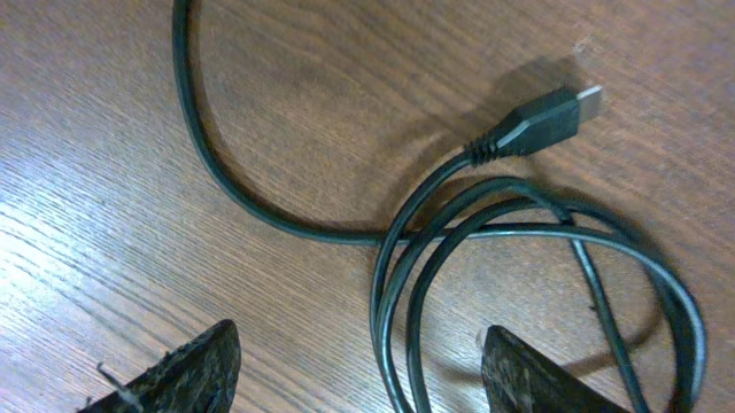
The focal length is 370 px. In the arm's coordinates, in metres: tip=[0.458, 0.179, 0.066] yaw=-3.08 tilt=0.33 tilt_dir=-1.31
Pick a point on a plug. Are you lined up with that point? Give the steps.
Plug: pixel (542, 122)
Where the gripper would land: (375, 269)
Offset right in the picture: about 0.063 m
Offset up in the picture: about 0.061 m
Picture right, in the arm's axes = (cos(yaw), sin(yaw)) = (cos(-3.08), sin(-3.08)) = (-0.998, -0.062)
Picture up, in the arm's axes = (-sin(yaw), cos(yaw)) = (0.062, -0.998)
Move = offset right * picture right + offset up * picture up = 0.063 * (-0.998, -0.062) + 0.061 * (0.062, -0.998) = (-0.059, -0.065) m
New position = tip + move = (0.458, 0.179) + (-0.059, -0.065) = (0.399, 0.114) m
Length of the move = sqrt((-0.059)^2 + (-0.065)^2) = 0.088 m
Lined up (within 0.02 m)? 0.088 >= 0.02, so no
